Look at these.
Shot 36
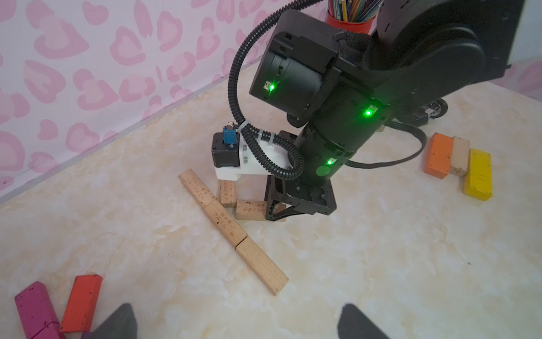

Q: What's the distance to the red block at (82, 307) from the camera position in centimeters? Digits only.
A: 25.7
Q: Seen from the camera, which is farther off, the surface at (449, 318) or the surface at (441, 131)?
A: surface at (441, 131)
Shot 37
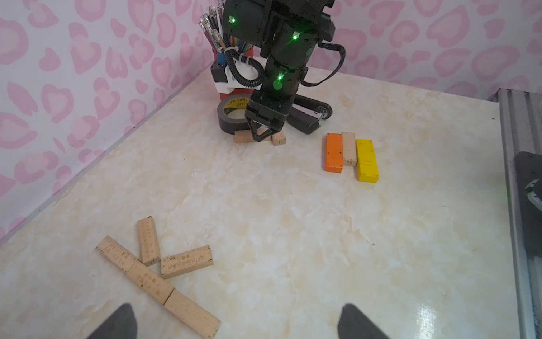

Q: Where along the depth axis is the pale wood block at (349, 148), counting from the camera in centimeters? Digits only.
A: 48.5
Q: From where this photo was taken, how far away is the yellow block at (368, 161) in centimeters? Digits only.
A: 46.4
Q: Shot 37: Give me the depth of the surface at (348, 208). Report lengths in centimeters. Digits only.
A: 41.7
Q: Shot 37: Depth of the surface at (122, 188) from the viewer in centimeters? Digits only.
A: 43.1
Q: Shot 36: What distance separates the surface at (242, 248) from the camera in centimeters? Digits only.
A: 32.2
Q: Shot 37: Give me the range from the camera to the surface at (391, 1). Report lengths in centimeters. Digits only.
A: 59.8
